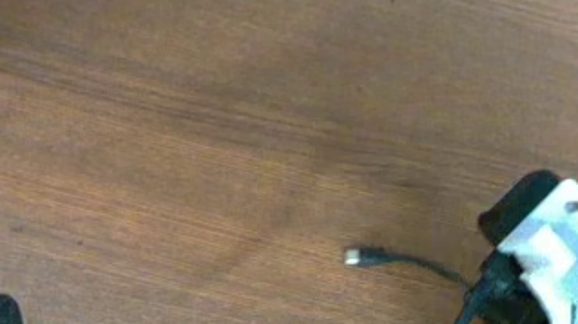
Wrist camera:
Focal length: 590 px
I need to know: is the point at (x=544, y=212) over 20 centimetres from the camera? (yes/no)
Yes.
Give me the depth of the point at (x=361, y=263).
38.3 centimetres.
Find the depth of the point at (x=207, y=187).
38.6 centimetres.
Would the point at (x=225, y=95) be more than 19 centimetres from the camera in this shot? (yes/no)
Yes.
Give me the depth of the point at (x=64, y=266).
35.6 centimetres.
